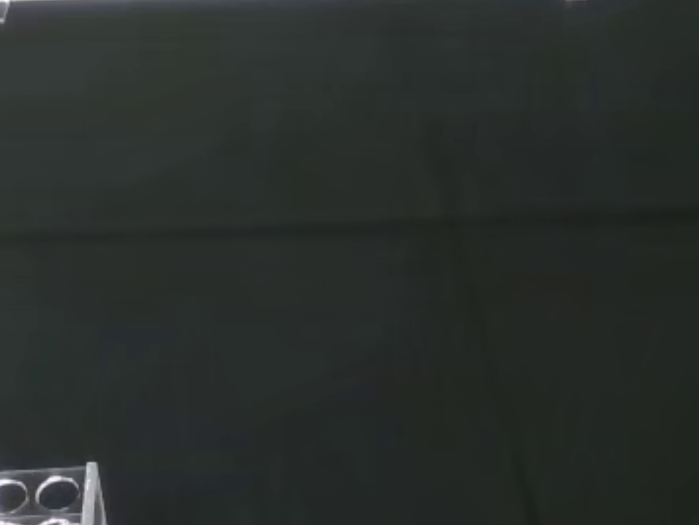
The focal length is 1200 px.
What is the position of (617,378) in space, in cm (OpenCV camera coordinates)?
(15.5, 6.8, 71.2)

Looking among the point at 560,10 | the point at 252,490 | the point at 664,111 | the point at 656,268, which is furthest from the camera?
the point at 560,10

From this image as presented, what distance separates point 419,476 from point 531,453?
6.5cm

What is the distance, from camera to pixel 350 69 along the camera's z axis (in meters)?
0.973

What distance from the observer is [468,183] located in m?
0.857

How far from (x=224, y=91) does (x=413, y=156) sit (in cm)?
16.7

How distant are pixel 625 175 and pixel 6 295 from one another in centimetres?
43.6

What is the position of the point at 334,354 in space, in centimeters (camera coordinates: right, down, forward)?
(-0.9, 5.5, 71.7)

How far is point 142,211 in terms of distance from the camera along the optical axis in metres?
0.821

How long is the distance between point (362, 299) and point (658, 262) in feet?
0.644

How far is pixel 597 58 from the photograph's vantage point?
997mm

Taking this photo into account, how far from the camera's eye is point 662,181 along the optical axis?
0.867 metres

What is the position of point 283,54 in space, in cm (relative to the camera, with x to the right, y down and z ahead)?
(-5.4, -17.1, 99.0)

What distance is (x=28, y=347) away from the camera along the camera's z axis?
2.339 ft

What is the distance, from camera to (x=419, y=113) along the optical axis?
92.8 cm

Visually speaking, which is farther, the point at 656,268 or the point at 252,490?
the point at 656,268

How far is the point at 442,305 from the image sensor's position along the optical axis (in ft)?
2.483

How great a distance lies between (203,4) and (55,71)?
160mm

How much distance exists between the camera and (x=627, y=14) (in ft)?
3.456

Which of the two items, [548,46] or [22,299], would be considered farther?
[548,46]

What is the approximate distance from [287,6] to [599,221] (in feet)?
1.216

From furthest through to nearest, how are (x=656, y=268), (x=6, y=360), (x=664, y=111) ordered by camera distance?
(x=664, y=111) > (x=656, y=268) > (x=6, y=360)

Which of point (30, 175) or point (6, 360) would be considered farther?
point (30, 175)
